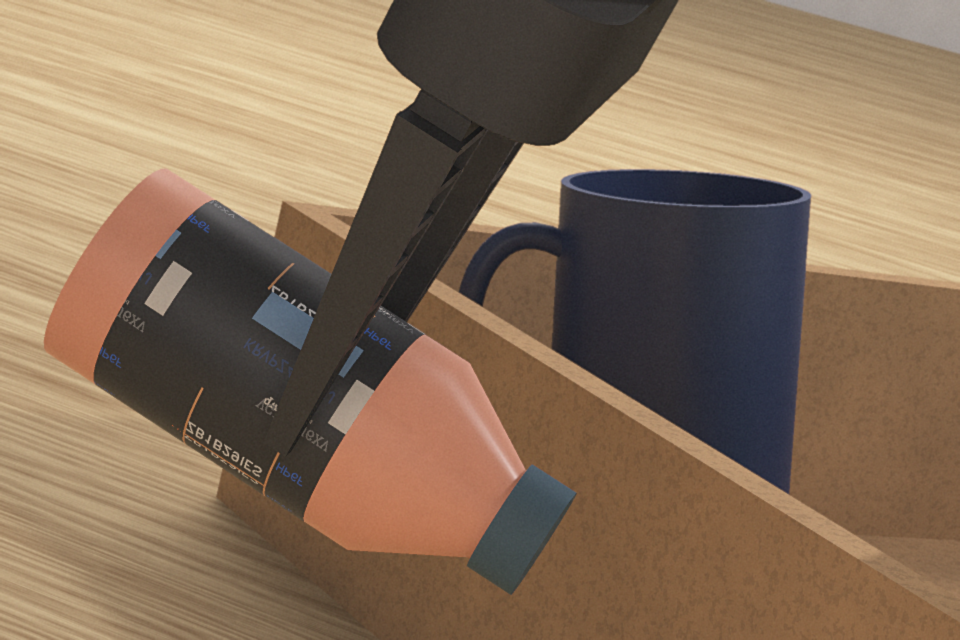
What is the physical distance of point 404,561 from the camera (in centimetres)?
91.6

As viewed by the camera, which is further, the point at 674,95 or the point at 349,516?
the point at 674,95

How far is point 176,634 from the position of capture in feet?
2.904

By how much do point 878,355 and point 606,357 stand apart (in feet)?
0.854

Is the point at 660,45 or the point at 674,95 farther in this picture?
the point at 660,45

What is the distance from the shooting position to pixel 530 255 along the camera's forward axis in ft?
3.480

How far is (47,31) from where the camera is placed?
2085mm

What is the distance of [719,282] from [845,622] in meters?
0.229

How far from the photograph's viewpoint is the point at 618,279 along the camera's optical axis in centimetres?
93.5

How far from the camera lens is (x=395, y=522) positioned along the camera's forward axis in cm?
64.6

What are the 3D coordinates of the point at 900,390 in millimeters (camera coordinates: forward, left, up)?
(1181, -185, -31)

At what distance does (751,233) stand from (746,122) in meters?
1.647

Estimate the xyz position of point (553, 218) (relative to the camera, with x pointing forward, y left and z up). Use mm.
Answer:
(1809, -50, 69)

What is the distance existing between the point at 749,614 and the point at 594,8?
0.802ft

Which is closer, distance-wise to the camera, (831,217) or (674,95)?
(831,217)

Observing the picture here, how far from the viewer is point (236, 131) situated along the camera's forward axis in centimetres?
184.7

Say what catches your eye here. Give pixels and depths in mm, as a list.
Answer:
- mug [679,299]: 929 mm

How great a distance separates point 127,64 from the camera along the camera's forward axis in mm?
2019
